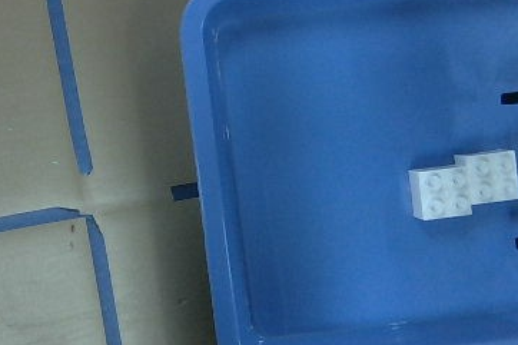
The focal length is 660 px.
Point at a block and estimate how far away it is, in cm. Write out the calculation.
Position in the image: (440, 192)
Opposite edges: (411, 196), (468, 189)
Span in pixels = √((468 − 411)² + (196 − 189)²) = 57 px
True span ≈ 3.6 cm
Depth = focal length × true span / span in pixels = 660 × 3.6 / 57 = 41.7 cm
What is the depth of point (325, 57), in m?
0.448
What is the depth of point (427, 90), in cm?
44.9
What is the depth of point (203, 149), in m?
0.418
